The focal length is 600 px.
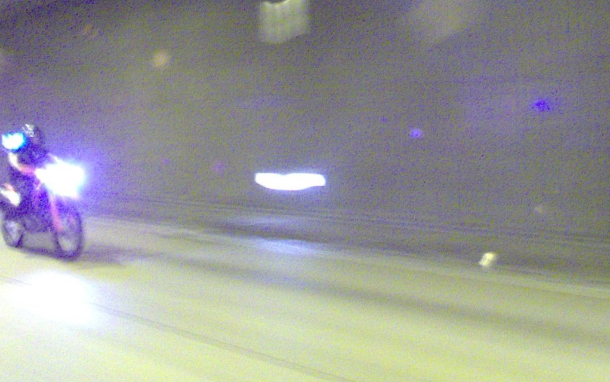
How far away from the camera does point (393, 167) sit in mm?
9135

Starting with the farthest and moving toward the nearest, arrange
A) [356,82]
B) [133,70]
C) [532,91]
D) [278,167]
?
[133,70] → [278,167] → [356,82] → [532,91]

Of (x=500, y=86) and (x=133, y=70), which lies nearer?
(x=500, y=86)

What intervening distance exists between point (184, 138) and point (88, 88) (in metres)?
3.67

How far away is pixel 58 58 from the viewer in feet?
48.3

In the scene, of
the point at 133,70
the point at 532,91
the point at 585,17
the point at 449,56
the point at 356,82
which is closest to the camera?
the point at 585,17

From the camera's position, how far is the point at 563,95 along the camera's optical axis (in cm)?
757

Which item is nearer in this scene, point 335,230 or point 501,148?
point 501,148

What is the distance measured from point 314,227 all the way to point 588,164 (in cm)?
409

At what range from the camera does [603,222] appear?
7.49 metres

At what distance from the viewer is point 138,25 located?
12613 mm

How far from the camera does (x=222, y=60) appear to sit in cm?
1112

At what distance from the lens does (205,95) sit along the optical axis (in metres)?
11.5

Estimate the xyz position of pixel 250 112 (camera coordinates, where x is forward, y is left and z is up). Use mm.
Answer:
(10785, 1004, 1393)

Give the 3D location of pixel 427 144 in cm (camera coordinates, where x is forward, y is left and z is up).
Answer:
(878, -177, 66)

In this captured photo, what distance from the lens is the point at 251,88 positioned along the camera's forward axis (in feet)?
35.8

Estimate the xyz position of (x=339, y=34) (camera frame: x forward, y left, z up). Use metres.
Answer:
(9.48, -0.55, 2.45)

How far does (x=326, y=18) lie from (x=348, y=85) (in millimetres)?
1168

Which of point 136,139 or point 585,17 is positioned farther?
point 136,139

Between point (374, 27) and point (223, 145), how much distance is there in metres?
3.87

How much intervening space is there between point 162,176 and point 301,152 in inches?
151

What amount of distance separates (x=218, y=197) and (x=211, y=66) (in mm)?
2479

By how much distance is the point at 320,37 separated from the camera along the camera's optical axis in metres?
9.64
